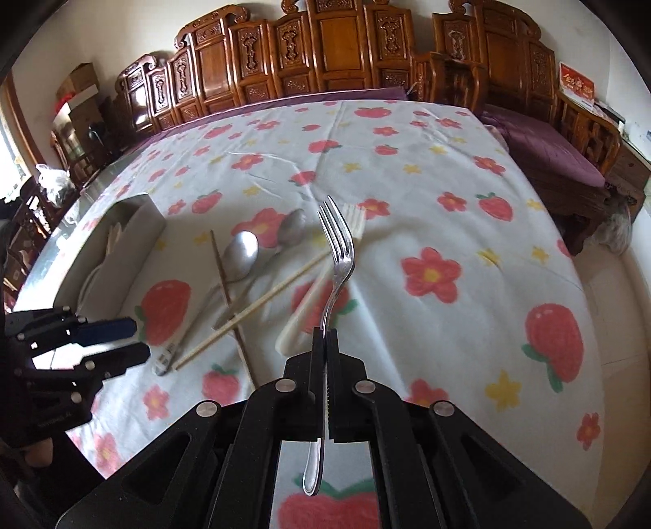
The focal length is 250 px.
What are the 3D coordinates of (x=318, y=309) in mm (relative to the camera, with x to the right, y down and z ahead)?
(-4, 27, 198)

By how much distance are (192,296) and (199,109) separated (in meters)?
1.483

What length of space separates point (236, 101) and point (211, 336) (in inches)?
54.95

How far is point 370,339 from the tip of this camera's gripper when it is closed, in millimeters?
60

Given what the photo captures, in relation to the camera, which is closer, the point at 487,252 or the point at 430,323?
the point at 430,323

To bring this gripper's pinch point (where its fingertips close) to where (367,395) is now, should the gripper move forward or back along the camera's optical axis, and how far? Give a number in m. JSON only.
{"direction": "back", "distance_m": 0.055}

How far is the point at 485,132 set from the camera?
0.366 m

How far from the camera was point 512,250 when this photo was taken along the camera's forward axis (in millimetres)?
203

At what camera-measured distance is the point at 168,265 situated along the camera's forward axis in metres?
0.258

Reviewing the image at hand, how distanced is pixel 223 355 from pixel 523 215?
357 mm

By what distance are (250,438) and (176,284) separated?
0.234 m

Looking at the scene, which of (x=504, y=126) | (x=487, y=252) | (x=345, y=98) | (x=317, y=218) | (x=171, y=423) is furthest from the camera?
(x=345, y=98)

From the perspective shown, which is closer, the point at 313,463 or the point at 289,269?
the point at 313,463

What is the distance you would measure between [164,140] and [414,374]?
37.06 inches

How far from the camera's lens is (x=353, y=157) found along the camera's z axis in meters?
0.331

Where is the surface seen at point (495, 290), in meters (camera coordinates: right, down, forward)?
(0.151, 0.014, 0.183)

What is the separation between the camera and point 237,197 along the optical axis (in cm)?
31.2

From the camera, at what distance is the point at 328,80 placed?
94.8 cm

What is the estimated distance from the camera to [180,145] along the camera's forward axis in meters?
0.534

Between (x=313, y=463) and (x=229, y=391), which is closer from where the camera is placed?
(x=313, y=463)

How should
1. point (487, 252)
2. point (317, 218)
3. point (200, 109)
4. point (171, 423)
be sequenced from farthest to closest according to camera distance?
point (200, 109)
point (317, 218)
point (487, 252)
point (171, 423)

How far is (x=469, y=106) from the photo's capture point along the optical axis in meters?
0.539

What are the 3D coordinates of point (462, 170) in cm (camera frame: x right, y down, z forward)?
(19.2, -14.5, 28.9)

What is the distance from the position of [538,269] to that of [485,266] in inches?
2.72

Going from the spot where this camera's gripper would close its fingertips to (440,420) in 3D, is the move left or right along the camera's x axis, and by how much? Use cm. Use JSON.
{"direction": "right", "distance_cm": 3.3}

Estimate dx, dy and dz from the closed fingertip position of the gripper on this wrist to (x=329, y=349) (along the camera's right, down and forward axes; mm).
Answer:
(1, -5, -27)

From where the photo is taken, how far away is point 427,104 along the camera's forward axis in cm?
47.2
